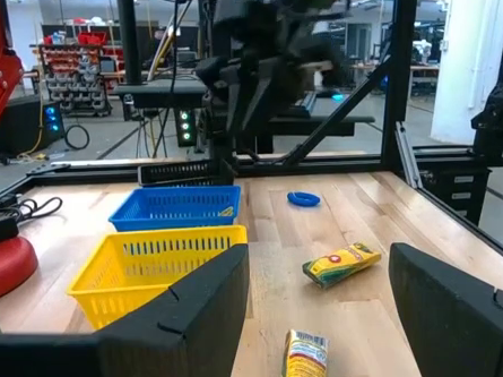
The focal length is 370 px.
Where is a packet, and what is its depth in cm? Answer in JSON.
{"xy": [305, 365], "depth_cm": 26.8}
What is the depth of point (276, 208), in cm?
60.4
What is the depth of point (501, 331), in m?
0.06
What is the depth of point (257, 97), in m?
0.38
